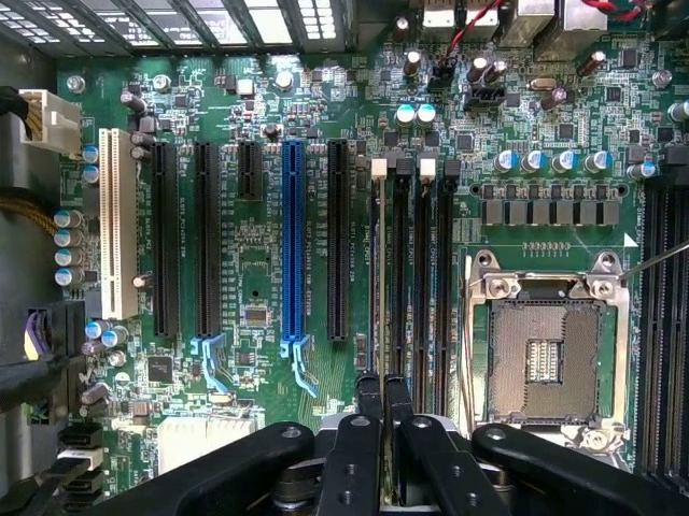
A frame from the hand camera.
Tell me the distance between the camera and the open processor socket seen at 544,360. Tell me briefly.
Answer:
About 195 millimeters from the camera.
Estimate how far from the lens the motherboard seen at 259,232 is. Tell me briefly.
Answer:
About 200 millimeters from the camera.
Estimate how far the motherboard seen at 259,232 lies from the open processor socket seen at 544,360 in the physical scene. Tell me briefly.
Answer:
Roughly 145 millimeters in a straight line.
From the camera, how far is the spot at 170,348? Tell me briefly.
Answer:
Maybe 204 millimeters.
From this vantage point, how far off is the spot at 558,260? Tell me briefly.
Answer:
Approximately 193 millimeters.
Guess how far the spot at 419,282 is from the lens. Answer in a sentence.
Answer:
Its depth is about 194 millimeters.
